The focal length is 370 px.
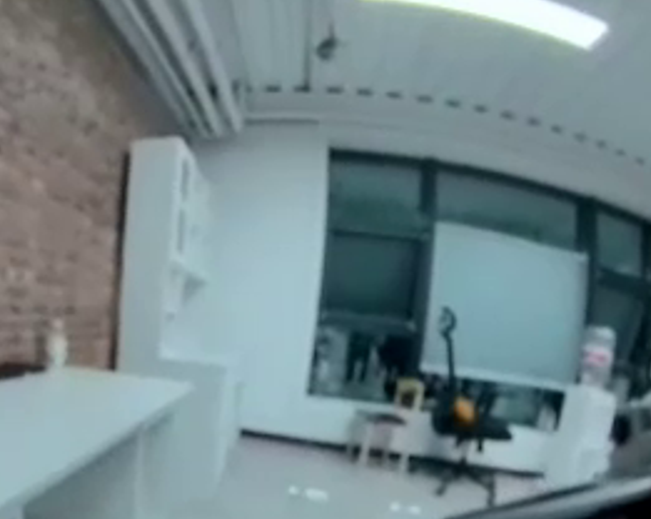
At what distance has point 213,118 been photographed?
9.117 ft

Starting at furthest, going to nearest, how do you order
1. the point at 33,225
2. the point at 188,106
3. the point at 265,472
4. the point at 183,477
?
the point at 188,106
the point at 265,472
the point at 183,477
the point at 33,225

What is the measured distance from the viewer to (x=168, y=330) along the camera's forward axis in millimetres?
1782

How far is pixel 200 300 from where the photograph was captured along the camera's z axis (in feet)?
9.211

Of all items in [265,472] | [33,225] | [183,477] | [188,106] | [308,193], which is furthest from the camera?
[308,193]

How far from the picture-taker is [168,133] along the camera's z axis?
8.489 feet

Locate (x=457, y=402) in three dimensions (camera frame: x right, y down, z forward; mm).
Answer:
(935, 888, 2575)

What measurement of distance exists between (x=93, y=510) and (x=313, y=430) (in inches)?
89.51

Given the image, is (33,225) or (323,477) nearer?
(33,225)

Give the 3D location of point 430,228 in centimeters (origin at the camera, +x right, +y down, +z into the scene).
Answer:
(88.9, -27.8, 356.8)

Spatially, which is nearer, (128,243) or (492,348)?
(128,243)

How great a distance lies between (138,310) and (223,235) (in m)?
1.321

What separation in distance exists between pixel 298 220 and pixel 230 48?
132.0 cm

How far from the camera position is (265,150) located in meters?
3.133

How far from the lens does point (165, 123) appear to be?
2.522 m

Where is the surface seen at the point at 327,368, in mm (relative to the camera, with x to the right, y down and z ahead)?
(52, 877, 3166)

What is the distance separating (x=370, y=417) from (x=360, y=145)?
87.69 inches

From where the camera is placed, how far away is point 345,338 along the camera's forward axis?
324.9 centimetres

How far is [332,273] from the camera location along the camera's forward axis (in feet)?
10.983

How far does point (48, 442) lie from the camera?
0.429 meters

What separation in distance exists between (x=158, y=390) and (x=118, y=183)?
4.146 feet

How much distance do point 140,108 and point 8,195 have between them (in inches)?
51.18

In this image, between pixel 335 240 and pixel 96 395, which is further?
pixel 335 240
